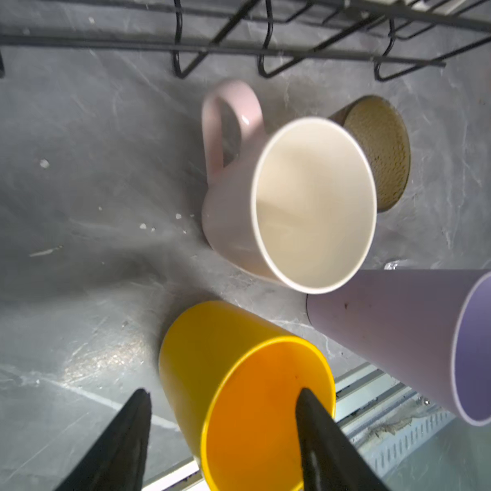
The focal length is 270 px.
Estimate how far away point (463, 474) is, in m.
0.399
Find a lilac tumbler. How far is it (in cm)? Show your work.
Position in the image: (435, 324)
Edges: (391, 375), (455, 270)
Span in pixels = sqrt((455 - 391)^2 + (375 - 270)^2) = 123 px
Physical span ≈ 7.6 cm
Distance = focal length * physical span / span in pixels = 270 * 7.6 / 123 = 16.7 cm
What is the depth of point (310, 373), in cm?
16.4
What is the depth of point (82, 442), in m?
0.187
